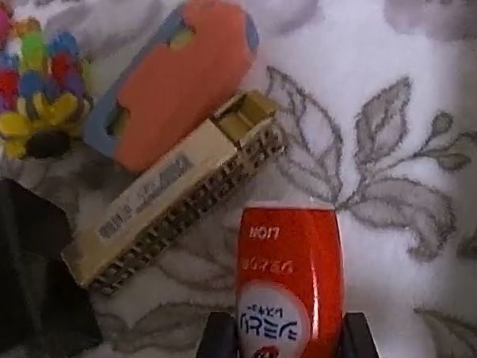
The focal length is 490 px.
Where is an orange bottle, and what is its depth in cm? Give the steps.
Pixel: (287, 246)
Endpoints: (238, 343), (338, 343)
Size in the image = 338 - 238 = 100 px
Actual size: about 2.3 cm
Depth = focal length * actual size / size in the image = 490 * 2.3 / 100 = 11.3 cm
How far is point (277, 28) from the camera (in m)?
0.18
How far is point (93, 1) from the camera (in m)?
0.21
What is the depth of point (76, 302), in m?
0.14
